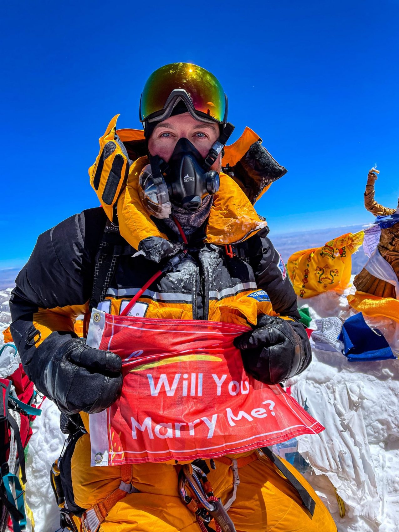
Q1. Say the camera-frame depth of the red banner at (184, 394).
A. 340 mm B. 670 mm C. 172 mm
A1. B.

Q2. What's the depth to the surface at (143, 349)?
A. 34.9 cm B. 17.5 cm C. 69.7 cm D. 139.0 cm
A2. C.

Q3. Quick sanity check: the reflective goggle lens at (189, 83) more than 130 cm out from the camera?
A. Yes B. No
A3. B.

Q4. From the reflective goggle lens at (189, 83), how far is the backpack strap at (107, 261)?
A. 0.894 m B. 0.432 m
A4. B.

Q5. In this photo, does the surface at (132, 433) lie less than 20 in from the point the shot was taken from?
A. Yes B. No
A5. B.

